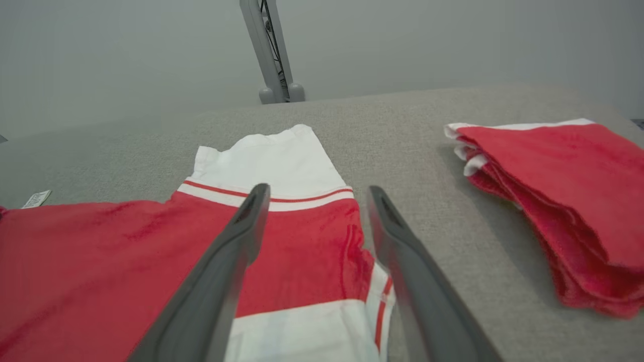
Operator: Is the grey post less than 110 centimetres from the camera? Write n/a for anything that's not in the picture.
Robot: yes
Operator: Checking: how far is the surface at (401, 41) from the surface at (455, 241)? Give it in cm. Digits only.
Robot: 50.8
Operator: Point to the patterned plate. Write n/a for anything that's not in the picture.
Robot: n/a
Operator: I need to know: is the surface at (420, 258) nearer the camera than the surface at (218, 187) is?
Robot: yes
